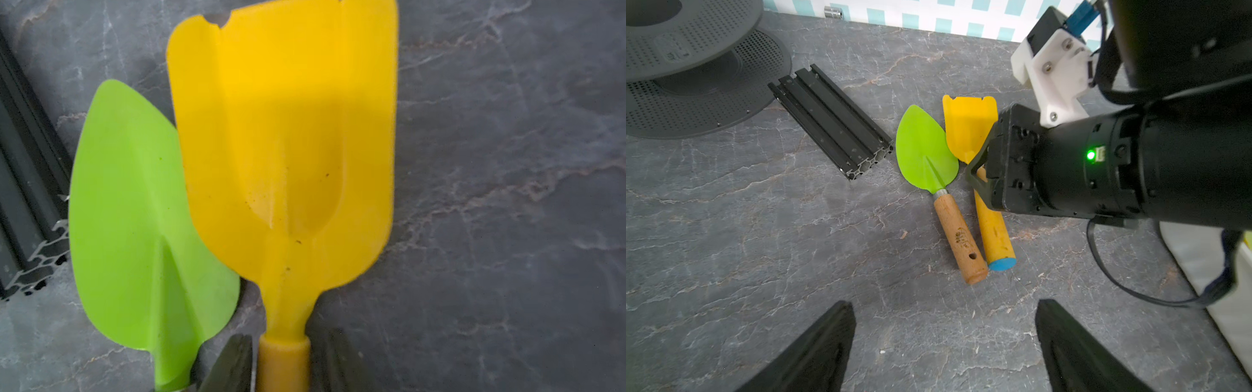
Prompt: Give me the range from the camera to the spot at pixel [405, 7]. (Unit: centimeters)
Response: 9.9 cm

Prompt: From this vantage point, how far off is the yellow shovel at [283, 123]? (Unit: centimeters)
Response: 9.3 cm

Prompt: how far away is the yellow shovel at [283, 123] from the spot at pixel [405, 7]
(Unit: centimeters)
Response: 5.5 cm

